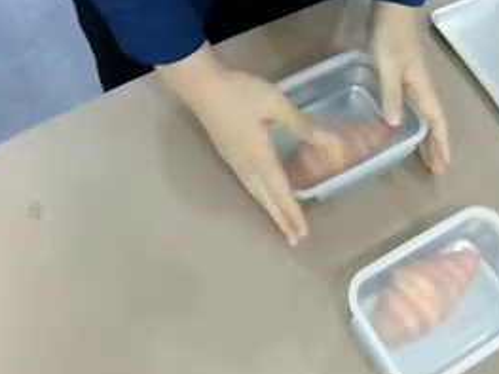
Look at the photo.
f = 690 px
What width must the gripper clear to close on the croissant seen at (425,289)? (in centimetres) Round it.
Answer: Roughly 7 cm.
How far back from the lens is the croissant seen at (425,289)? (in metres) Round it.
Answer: Roughly 0.66 m.
